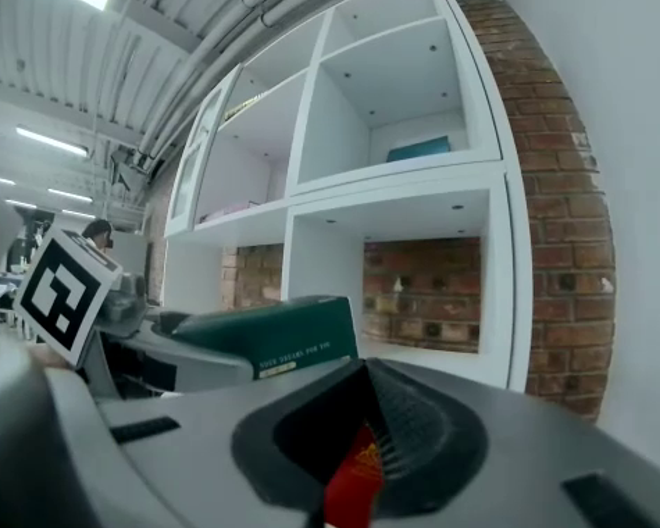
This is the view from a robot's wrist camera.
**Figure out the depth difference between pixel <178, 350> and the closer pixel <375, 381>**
Roughly 3.1 cm

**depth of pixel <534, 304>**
Roughly 32.4 cm

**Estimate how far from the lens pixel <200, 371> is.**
Roughly 12.7 cm

